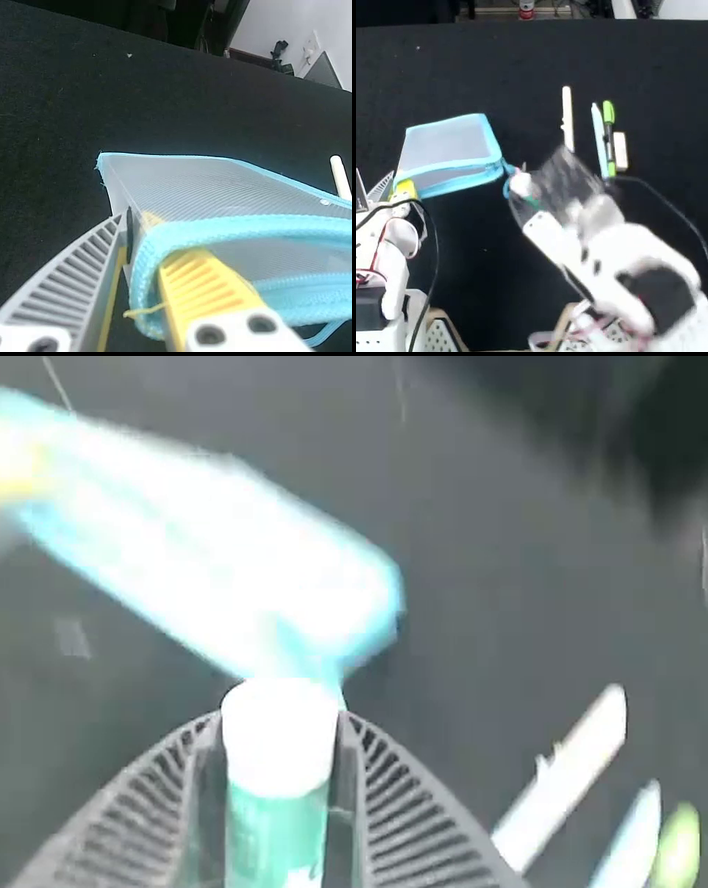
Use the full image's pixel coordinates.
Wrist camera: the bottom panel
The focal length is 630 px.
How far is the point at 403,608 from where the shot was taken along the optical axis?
1.214ft

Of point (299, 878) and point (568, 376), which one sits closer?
point (299, 878)

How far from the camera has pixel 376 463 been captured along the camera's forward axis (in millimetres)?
416

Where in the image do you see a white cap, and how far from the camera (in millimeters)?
[272, 787], 116 millimeters

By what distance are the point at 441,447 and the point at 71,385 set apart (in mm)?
243

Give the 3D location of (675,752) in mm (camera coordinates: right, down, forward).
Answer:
(181, 73, 369)

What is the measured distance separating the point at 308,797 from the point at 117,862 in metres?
0.041

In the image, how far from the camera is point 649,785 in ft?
1.162

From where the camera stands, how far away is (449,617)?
0.375 meters

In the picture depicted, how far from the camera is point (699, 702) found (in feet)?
1.276

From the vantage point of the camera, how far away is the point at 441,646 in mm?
365

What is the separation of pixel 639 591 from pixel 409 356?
0.762ft

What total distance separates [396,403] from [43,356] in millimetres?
233

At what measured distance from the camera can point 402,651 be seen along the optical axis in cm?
35.7

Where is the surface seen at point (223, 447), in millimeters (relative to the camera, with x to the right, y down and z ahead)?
(-82, -110, 393)

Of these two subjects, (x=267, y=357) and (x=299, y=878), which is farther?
(x=267, y=357)

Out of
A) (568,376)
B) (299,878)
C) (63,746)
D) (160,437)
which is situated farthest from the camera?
(568,376)

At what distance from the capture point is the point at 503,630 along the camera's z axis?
380 mm
